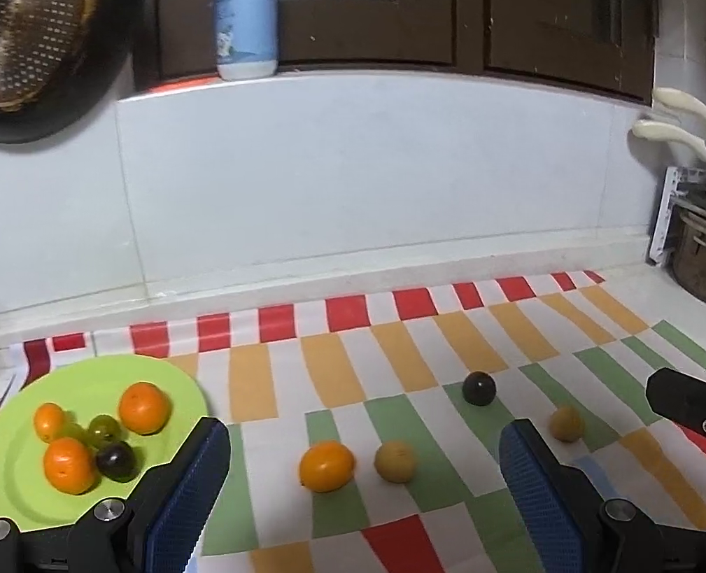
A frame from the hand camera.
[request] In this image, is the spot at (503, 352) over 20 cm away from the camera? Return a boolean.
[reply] true
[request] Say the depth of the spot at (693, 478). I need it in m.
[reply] Roughly 0.225 m from the viewpoint.
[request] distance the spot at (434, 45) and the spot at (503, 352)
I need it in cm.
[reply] I'd say 35.6 cm.
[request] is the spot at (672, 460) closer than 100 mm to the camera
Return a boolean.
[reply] false
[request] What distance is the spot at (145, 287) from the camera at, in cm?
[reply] 40.7 cm.
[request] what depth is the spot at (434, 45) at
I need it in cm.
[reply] 44.5 cm or so.
